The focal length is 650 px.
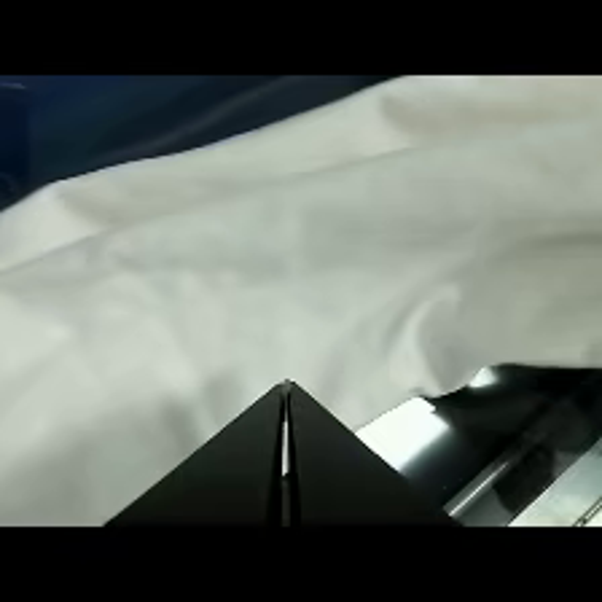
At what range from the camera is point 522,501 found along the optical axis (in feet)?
1.086

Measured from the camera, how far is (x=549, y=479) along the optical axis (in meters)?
0.334

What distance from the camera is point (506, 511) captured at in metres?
0.329

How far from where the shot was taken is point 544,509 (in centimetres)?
33.5

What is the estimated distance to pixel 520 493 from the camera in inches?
12.95

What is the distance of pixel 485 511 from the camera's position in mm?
324
